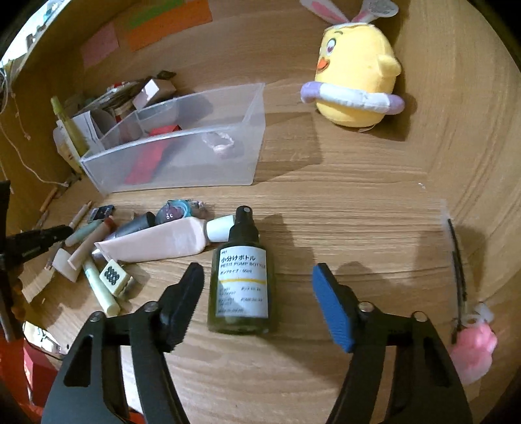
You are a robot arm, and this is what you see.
**Work out how far the yellow plush chick is from the camera's viewpoint. (in centimetres)**
~17.6 centimeters

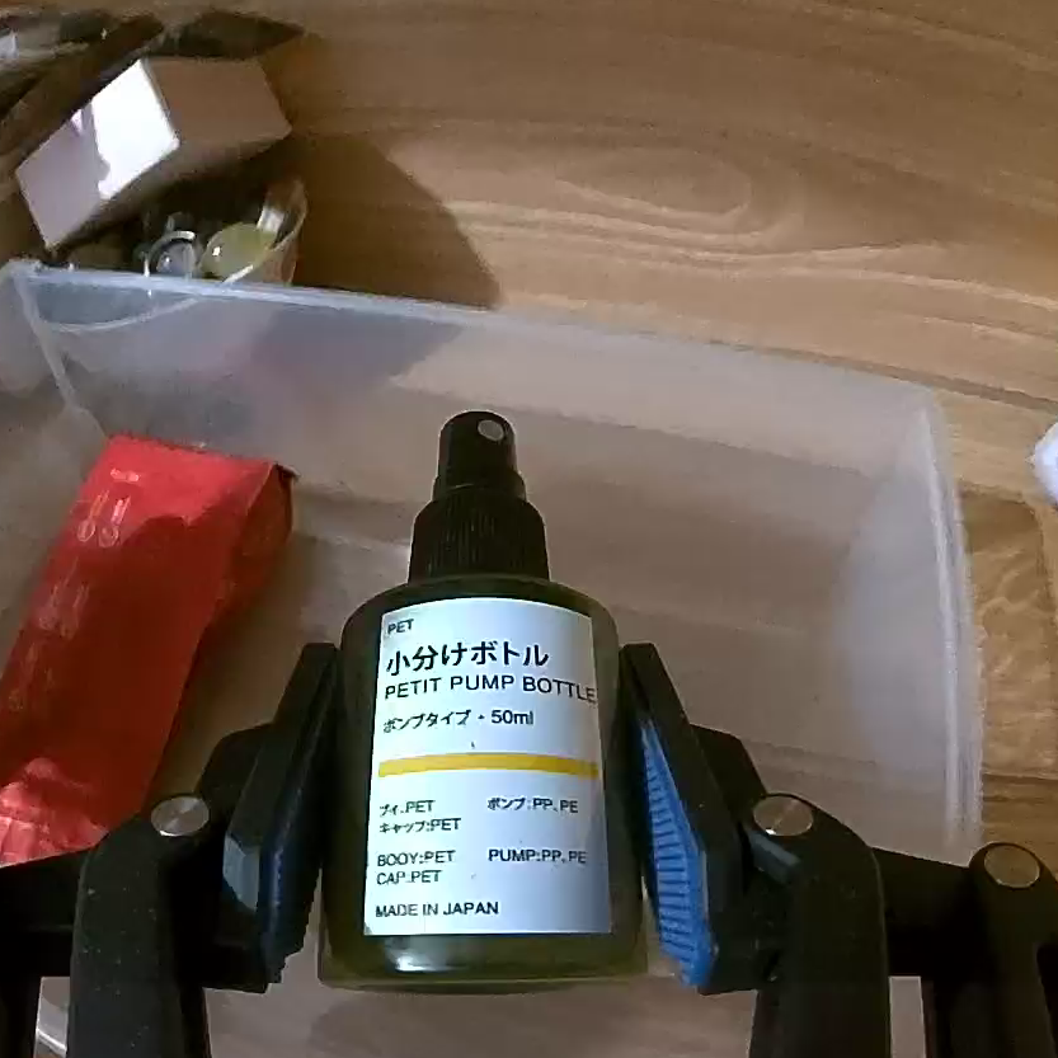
**Work out how far the red packet is from the camera's viewpoint. (in centimetres)**
~19.3 centimeters

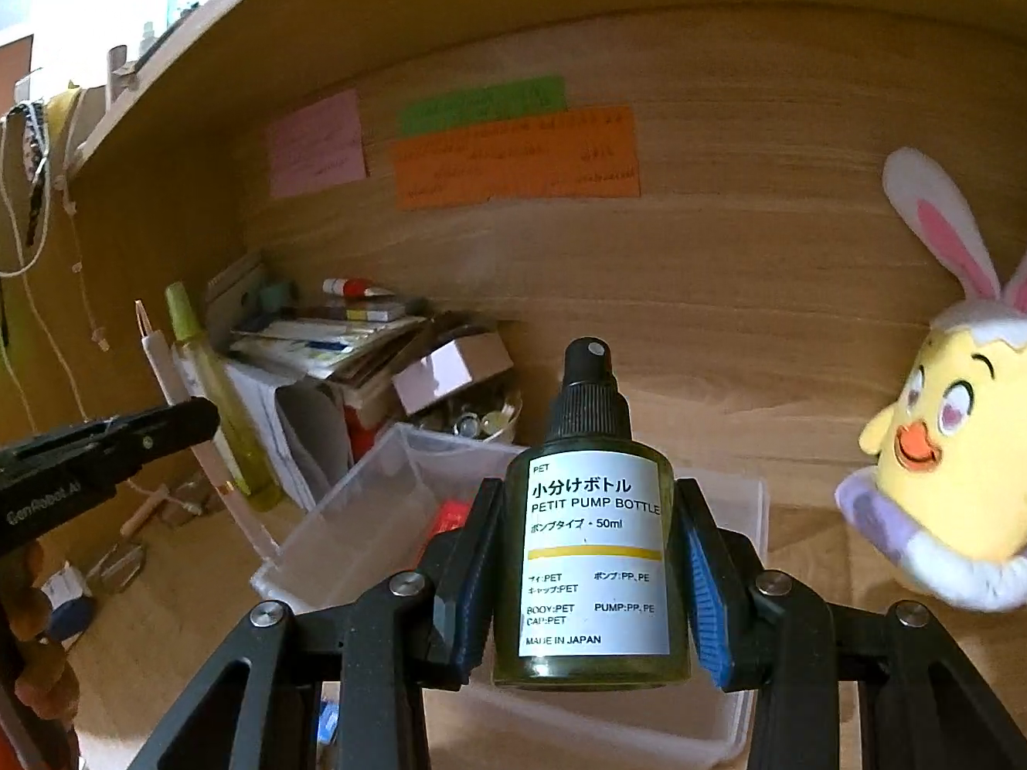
**Work out how far the yellow bunny plush is from the camera's viewpoint. (in centimetres)**
~17.7 centimeters

